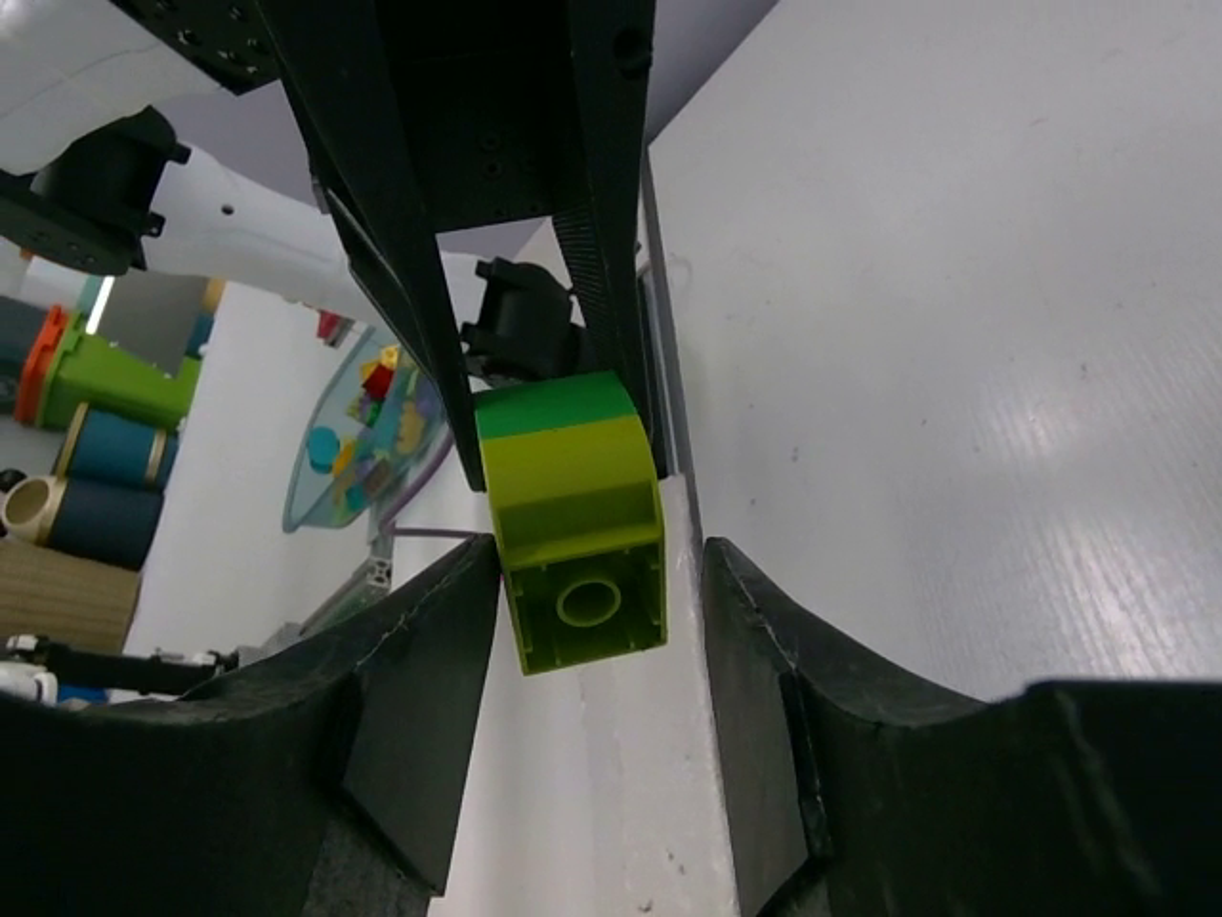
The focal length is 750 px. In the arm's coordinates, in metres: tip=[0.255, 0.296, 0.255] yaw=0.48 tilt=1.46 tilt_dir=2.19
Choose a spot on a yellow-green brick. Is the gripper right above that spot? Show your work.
Yellow-green brick: at (569, 518)
Going straight down, the gripper lands at: (599, 547)
Offset right in the image ~ 0.006 m, after correcting for the viewing angle (in raw pixels, the point is left of the landing spot)
Offset up in the image ~ 0.001 m
Image right, in the arm's axes = (cos(yaw), sin(yaw)) = (cos(0.48), sin(0.48)) = (0.887, 0.462)
Image up, in the arm's axes = (-sin(yaw), cos(yaw)) = (-0.462, 0.887)
Move = offset right * image right + offset up * image up = 0.006 * (0.887, 0.462) + 0.001 * (-0.462, 0.887) = (0.005, 0.004) m
New position = tip + move = (0.255, 0.296) + (0.005, 0.004) = (0.260, 0.300) m
Distance to move = sqrt(0.005**2 + 0.004**2) = 0.006 m
Lined up (within 0.02 m)? 0.006 < 0.02, so yes
